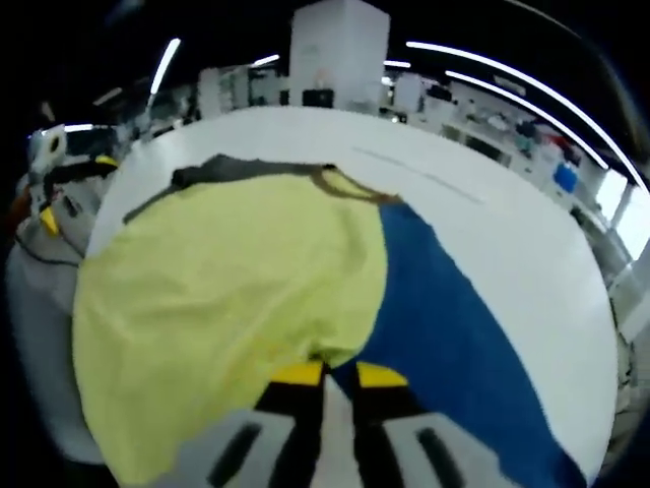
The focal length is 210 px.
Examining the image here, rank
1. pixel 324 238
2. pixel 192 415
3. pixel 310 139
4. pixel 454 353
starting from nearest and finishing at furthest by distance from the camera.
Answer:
1. pixel 192 415
2. pixel 454 353
3. pixel 324 238
4. pixel 310 139

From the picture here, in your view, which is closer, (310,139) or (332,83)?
(310,139)

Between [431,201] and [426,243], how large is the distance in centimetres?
11.3

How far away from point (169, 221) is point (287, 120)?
2.382 feet

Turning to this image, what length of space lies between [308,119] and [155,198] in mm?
695

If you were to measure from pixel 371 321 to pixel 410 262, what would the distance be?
0.072m

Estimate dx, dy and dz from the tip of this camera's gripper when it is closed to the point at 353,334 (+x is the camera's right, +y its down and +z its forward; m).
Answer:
(0.001, -0.010, 0.001)

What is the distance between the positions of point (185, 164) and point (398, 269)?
1.682 ft

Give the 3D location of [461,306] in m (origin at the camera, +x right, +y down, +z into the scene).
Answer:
(0.105, 0.036, 0.151)

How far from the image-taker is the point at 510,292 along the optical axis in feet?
0.546

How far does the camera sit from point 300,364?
10.5 cm

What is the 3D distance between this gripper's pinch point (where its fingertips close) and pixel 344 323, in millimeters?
18

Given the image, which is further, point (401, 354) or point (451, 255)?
point (451, 255)

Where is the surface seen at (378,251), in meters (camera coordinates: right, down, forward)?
(0.038, -0.010, 0.183)

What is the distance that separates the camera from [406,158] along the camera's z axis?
1.342ft

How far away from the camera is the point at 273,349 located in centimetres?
12.2

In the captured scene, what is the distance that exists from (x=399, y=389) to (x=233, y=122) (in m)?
1.145

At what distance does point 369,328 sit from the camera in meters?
0.134

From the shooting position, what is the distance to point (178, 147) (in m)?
0.521

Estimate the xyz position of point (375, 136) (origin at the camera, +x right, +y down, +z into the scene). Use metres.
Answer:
(0.120, -0.368, 0.535)

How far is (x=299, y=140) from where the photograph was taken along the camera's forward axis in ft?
1.501

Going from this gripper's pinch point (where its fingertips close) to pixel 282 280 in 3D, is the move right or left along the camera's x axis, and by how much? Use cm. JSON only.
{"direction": "left", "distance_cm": 5.0}

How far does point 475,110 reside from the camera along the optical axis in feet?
11.610

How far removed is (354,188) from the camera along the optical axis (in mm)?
268

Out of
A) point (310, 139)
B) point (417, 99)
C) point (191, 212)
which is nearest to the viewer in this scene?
point (191, 212)

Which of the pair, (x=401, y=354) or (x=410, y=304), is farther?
(x=410, y=304)

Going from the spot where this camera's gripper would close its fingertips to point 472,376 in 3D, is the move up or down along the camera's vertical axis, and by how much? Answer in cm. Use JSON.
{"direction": "down", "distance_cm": 2.3}
